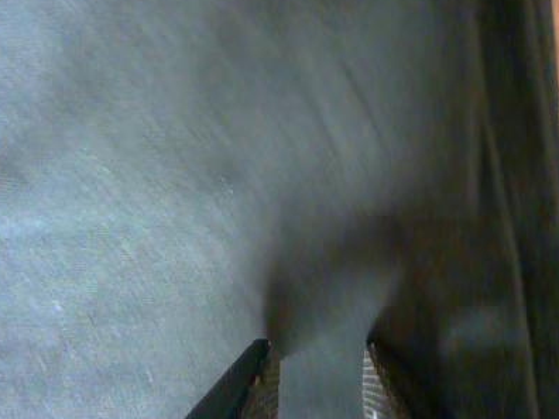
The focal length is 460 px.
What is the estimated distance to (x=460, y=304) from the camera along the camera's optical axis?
3.39 inches

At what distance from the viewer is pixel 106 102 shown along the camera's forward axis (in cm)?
9.1

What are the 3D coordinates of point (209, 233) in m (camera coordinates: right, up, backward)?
(-0.014, -0.005, -0.096)

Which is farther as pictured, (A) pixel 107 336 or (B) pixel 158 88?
(A) pixel 107 336

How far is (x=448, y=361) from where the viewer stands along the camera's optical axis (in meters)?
0.091

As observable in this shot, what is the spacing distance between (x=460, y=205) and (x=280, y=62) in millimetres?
40

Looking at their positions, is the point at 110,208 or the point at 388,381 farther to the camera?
the point at 110,208

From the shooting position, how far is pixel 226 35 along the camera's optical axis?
0.259 ft

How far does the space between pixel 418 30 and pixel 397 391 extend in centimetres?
5.6

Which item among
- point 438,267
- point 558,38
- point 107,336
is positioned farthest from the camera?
point 107,336

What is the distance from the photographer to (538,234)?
78 millimetres

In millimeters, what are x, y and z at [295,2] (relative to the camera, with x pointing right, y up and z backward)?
(3, 33, -73)

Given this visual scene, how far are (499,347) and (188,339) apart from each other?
66mm

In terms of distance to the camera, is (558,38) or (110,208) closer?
(558,38)

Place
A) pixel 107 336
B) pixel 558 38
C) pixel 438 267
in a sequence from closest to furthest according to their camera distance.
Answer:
pixel 558 38, pixel 438 267, pixel 107 336

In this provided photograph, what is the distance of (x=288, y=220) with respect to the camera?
0.089 m

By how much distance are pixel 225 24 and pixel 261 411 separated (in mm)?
67

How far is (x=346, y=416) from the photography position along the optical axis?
103 millimetres

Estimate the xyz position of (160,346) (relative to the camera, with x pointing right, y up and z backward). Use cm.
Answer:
(-2.7, -3.1, -10.9)

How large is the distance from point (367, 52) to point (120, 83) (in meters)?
0.047

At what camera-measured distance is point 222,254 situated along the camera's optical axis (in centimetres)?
9.7

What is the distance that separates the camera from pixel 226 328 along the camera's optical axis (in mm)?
103

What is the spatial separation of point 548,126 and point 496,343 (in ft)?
0.144
